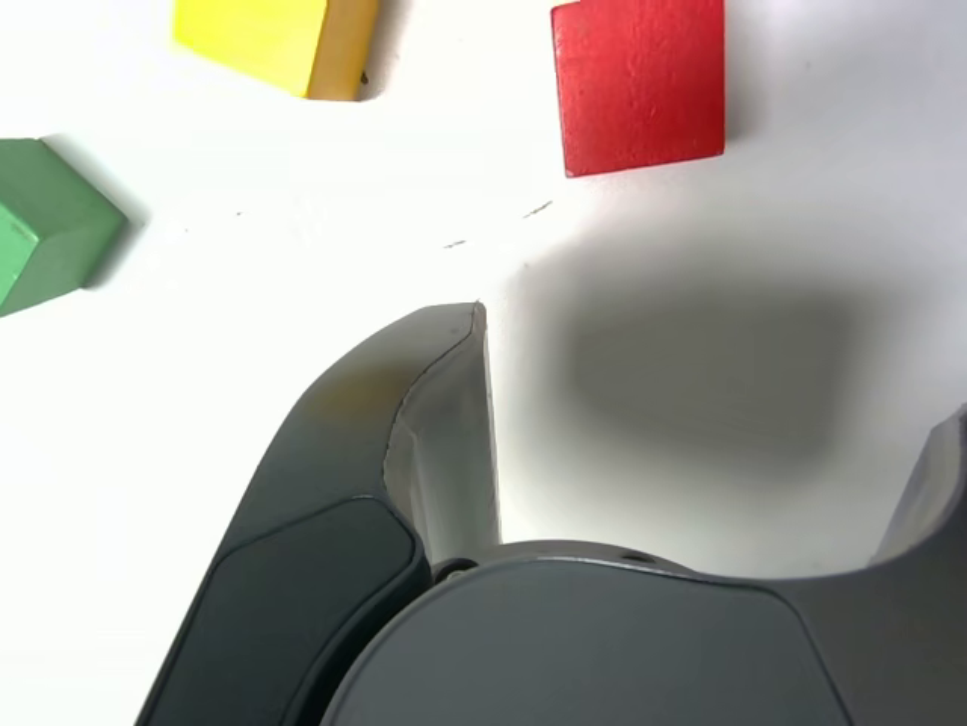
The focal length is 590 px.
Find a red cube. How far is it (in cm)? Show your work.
Pixel: (638, 83)
Opposite edges: (558, 89), (724, 89)
Apparent span = 724 − 558 = 166 px
Physical span ≈ 4.0 cm
Depth = focal length × physical span ÷ apparent span = 590 × 4.0 ÷ 166 = 14.2 cm
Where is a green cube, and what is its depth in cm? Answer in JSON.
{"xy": [50, 218], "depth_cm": 18.9}
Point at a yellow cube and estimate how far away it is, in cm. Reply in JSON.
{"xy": [274, 44], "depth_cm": 15.0}
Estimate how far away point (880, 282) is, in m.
0.190
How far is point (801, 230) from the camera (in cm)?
18.8
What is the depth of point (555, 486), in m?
0.237
